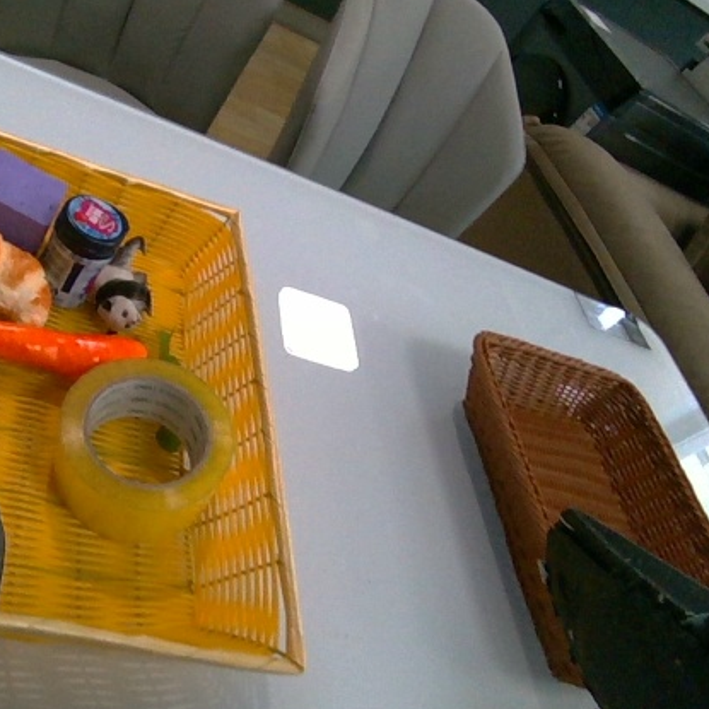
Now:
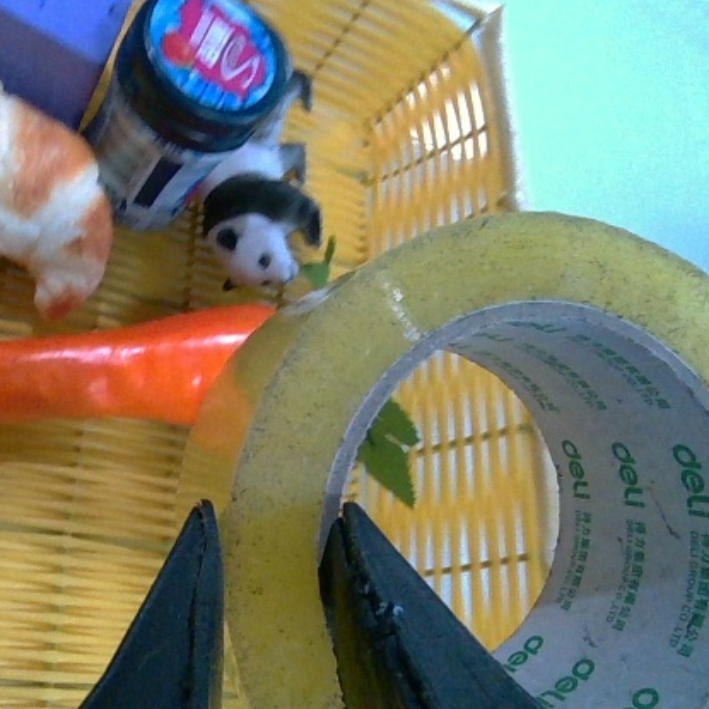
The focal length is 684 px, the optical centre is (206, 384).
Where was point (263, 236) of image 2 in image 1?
[124, 303]
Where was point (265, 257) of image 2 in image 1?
[125, 312]
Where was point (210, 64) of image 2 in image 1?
[94, 223]
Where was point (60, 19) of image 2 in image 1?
[29, 209]
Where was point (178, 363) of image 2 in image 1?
[83, 347]
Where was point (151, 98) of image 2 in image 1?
[69, 236]
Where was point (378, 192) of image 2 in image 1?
[188, 298]
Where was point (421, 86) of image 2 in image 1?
[205, 248]
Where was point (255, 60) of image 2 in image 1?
[113, 222]
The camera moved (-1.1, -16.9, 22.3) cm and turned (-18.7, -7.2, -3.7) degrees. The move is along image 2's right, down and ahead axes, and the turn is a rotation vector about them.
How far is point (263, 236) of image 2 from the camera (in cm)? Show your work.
Match in image 1: (124, 303)
Lens distortion: small
Corrected for the turn = (124, 303) rotated by (18.7, 7.2, 3.7) degrees = (221, 57)
Disparity in y = 57 - 236 = -179 px
Pixels from centre = 57 - 384 = -327 px
Depth = (focal length * move down - pixels from centre * move ahead) / disparity = (684 * (-16.9) - (-327) * 22.3) / (-179) = (-11559.6 - (-7292.1)) / (-179) = -4267.5 / (-179) = 23.8 cm
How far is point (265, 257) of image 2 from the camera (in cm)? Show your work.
Match in image 1: (125, 312)
Lens distortion: small
Corrected for the turn = (125, 312) rotated by (18.7, 7.2, 3.7) degrees = (221, 68)
Disparity in y = 68 - 257 = -189 px
Pixels from centre = 68 - 384 = -316 px
Depth = (focal length * move down - pixels from centre * move ahead) / disparity = (684 * (-16.9) - (-316) * 22.3) / (-189) = (-11559.6 - (-7046.8)) / (-189) = -4512.8 / (-189) = 23.9 cm
